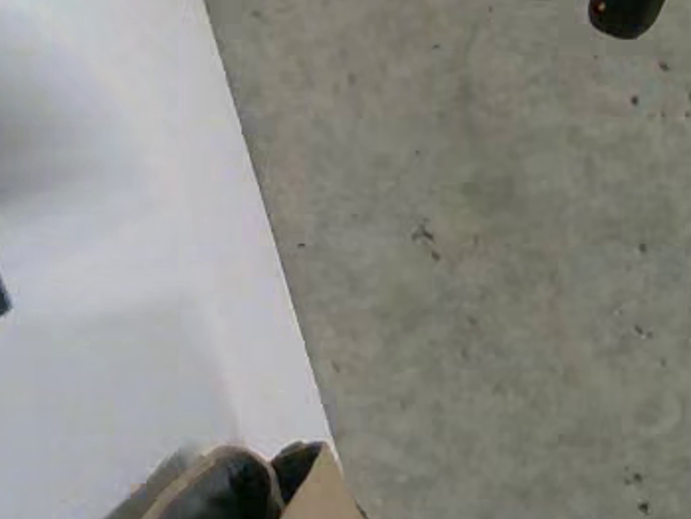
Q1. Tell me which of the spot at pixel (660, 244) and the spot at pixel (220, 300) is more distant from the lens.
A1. The spot at pixel (660, 244)

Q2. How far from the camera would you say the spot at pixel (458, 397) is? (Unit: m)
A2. 0.584 metres

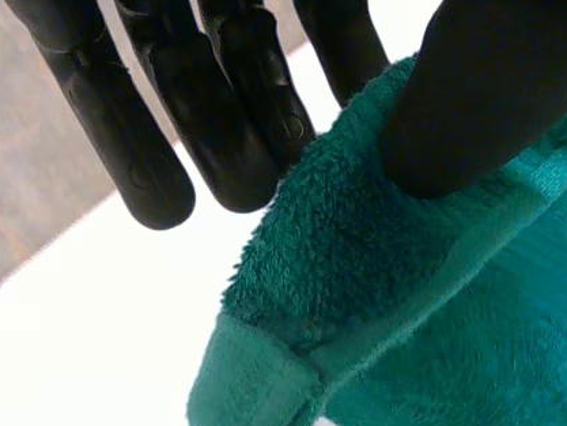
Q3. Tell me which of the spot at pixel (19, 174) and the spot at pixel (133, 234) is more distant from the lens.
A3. The spot at pixel (19, 174)

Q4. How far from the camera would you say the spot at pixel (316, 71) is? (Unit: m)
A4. 0.610 metres

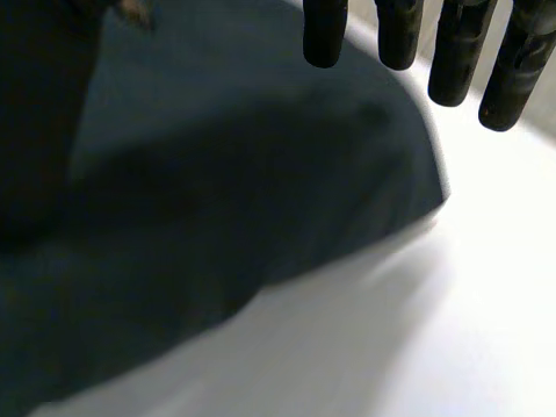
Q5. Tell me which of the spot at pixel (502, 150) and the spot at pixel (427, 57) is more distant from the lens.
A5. The spot at pixel (427, 57)

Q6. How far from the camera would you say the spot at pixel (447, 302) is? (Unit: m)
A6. 0.216 metres

